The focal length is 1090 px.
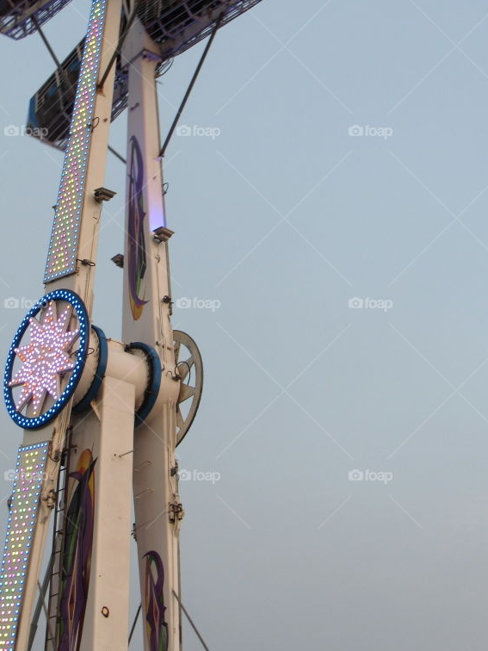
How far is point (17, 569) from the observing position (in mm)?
20449

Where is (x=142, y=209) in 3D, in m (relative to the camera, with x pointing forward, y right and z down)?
(25.44, -2.38, -2.71)

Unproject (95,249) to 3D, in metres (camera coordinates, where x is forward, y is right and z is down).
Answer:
(22.82, -3.13, -1.60)

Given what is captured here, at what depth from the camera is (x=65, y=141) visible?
3006cm

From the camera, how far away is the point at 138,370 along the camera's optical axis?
23.0 metres

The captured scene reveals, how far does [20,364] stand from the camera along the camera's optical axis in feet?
73.6

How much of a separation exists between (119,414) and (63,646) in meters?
4.51

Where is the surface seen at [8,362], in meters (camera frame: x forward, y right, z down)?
(22.81, -4.94, 0.79)

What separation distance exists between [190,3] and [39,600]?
14144mm

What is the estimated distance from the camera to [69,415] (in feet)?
70.3

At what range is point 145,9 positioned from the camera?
2675cm

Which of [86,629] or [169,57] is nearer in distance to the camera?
[86,629]

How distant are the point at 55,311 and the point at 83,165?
133 inches

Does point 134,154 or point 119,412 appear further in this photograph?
point 134,154

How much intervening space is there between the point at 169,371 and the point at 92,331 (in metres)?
2.18

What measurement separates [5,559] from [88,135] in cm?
911

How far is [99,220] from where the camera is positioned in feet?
75.6

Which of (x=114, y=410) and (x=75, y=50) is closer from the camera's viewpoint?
(x=114, y=410)

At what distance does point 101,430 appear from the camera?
71.3ft

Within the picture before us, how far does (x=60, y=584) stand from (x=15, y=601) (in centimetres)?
148

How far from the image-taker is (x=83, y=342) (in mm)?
21237
